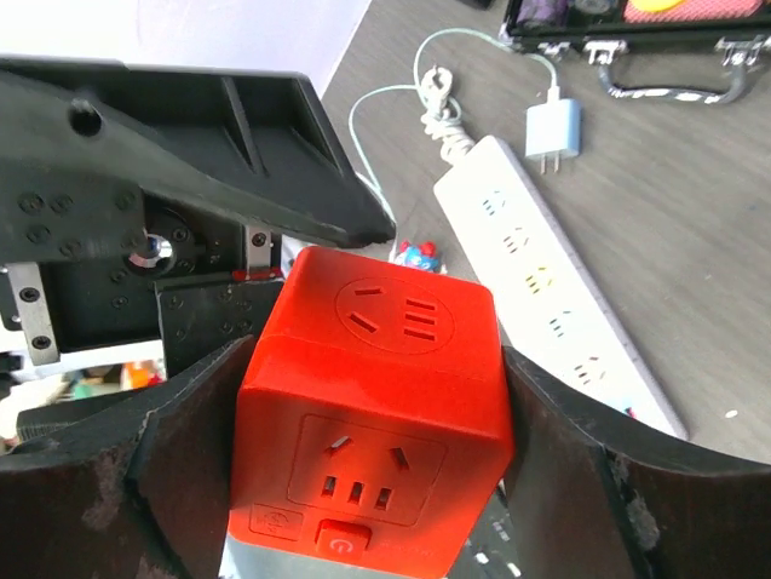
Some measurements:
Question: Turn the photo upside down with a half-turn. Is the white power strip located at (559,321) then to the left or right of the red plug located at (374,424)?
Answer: left

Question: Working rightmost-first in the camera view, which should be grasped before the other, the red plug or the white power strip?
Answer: the white power strip

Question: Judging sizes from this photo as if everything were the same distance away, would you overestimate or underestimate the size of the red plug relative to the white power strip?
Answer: overestimate

